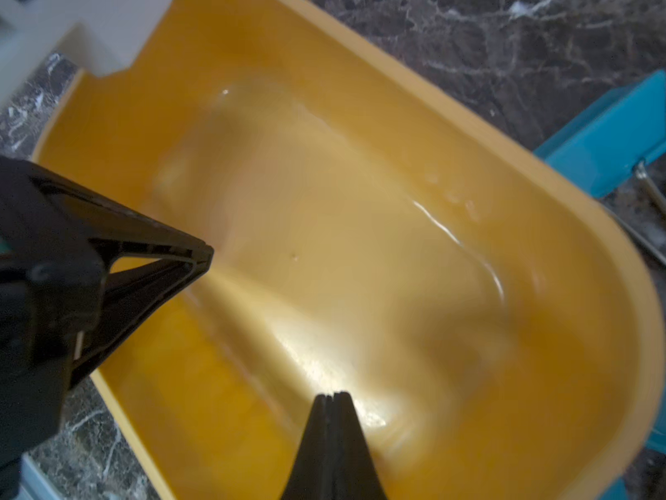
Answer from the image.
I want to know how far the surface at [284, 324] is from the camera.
Approximately 16.4 centimeters.
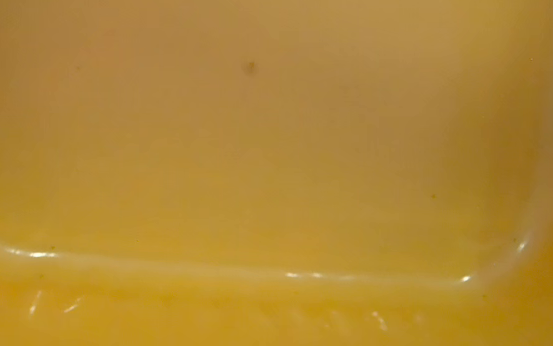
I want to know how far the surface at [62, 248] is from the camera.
Approximately 12.6 centimeters.
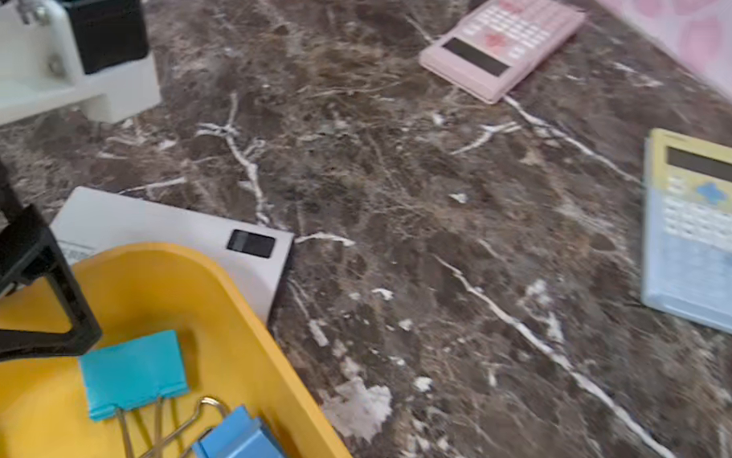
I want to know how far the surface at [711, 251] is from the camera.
Approximately 37.8 centimeters.
